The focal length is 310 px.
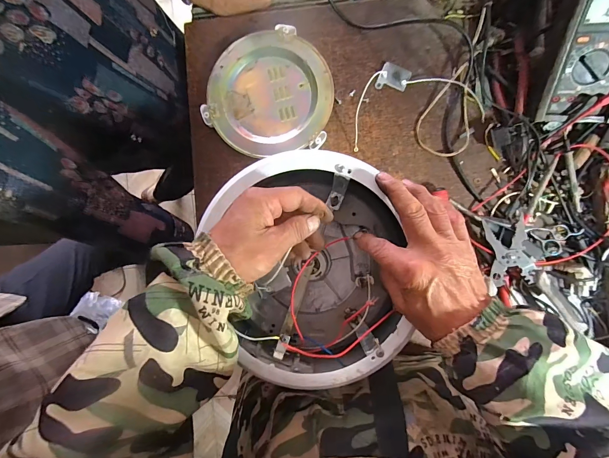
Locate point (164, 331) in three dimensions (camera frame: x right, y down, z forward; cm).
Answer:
(-10.6, 7.7, 23.3)

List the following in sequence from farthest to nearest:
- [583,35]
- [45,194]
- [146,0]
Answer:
[146,0], [583,35], [45,194]

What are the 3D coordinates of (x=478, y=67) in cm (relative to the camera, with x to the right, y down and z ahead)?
(27.6, -25.6, 49.2)

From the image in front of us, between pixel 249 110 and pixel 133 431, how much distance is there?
452 millimetres

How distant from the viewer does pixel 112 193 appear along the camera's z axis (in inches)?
15.20

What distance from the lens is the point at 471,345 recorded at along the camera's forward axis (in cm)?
25.9

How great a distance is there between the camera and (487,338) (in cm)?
25.1

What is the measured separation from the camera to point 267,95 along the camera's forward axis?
0.517 m

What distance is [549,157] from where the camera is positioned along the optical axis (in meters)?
0.484

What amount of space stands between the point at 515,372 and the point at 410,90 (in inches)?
17.32

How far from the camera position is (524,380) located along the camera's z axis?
9.02 inches

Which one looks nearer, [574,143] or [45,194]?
[45,194]

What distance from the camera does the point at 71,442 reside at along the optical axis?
211 millimetres

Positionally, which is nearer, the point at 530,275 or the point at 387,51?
the point at 530,275

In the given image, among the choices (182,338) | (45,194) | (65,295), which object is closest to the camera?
(182,338)

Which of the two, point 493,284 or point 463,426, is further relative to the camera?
point 493,284

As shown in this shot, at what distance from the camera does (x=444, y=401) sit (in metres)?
0.348

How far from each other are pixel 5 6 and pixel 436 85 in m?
0.540

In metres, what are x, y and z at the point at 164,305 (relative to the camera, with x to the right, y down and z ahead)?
(-0.107, 0.058, 0.235)

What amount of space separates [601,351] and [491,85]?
411 millimetres

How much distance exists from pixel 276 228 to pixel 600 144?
1.733 ft

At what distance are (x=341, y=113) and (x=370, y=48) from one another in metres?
0.129

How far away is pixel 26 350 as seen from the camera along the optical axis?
521mm
